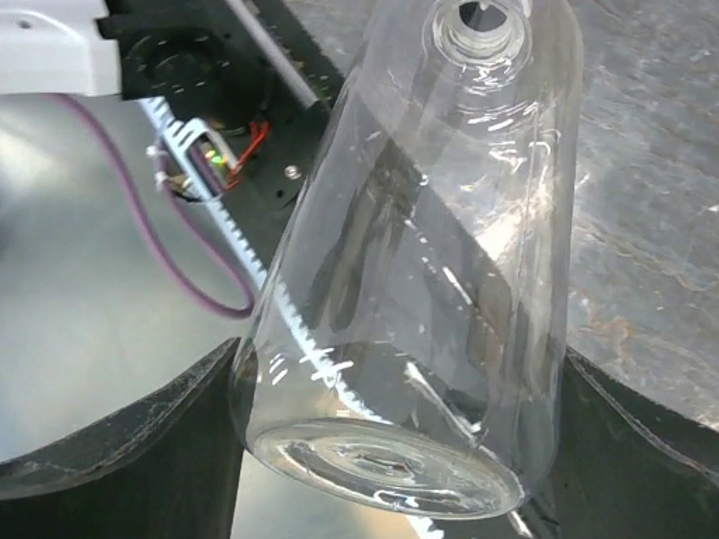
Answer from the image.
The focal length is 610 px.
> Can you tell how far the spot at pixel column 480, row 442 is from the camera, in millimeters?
Its depth is about 109 mm.
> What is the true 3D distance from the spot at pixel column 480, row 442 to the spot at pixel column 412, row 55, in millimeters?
About 102 mm apart.
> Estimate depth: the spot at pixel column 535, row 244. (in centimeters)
Somewhere near 13.4 cm.
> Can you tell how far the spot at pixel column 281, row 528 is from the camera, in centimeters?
That's 45.8 cm.
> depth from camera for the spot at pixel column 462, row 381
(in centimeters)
It's 11.3 cm away.
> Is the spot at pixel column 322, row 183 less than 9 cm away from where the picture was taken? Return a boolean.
False
